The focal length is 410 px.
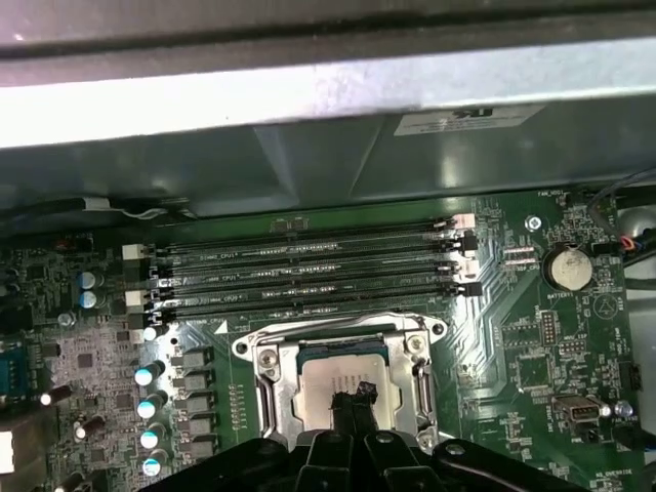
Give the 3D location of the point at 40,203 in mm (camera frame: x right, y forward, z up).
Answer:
(-98, 137, 16)

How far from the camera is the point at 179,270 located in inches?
7.62

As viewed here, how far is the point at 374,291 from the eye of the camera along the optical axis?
0.196m

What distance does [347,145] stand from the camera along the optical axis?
101 mm

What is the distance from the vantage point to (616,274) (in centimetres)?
20.1

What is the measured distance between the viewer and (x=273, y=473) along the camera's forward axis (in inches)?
3.68

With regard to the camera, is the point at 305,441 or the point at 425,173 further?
the point at 425,173

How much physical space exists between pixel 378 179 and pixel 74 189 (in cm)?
10.4

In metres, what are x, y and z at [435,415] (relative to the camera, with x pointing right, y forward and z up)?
(0.051, 0.192, -0.078)

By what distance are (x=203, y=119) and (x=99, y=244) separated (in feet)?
0.581

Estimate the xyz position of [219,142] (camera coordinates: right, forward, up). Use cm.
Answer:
(-2.5, 9.6, 2.6)

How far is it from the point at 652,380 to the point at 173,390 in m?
0.247

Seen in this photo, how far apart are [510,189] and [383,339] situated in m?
0.096

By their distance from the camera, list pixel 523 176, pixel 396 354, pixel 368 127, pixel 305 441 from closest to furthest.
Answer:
1. pixel 368 127
2. pixel 305 441
3. pixel 523 176
4. pixel 396 354

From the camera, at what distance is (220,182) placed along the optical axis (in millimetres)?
141

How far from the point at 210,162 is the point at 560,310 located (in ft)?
0.591

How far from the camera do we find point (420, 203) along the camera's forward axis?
0.195 metres

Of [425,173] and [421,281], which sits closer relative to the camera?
[425,173]

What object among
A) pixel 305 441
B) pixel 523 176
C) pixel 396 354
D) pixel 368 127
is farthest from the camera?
pixel 396 354

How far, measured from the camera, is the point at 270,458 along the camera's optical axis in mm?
96

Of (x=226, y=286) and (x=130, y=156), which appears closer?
(x=130, y=156)

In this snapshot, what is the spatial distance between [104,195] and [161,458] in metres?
0.125

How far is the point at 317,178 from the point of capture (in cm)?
14.0
